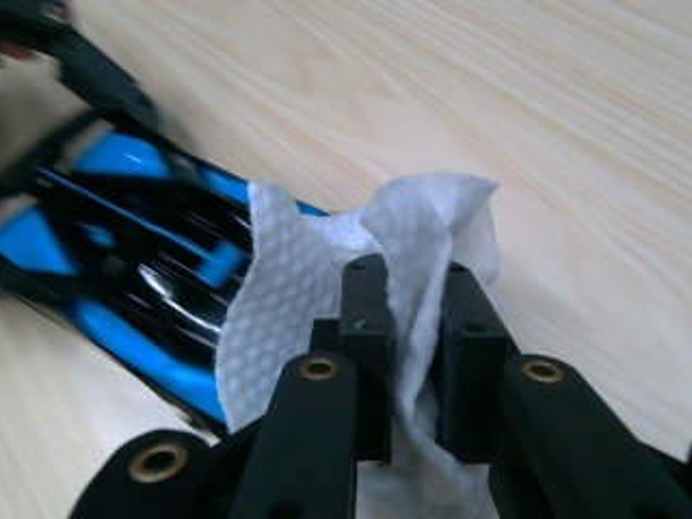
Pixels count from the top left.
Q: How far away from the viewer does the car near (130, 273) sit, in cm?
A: 12.8 cm
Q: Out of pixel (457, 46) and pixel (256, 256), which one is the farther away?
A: pixel (457, 46)
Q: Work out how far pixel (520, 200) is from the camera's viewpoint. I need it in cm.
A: 15.6 cm
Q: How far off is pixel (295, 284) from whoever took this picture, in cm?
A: 9.4 cm
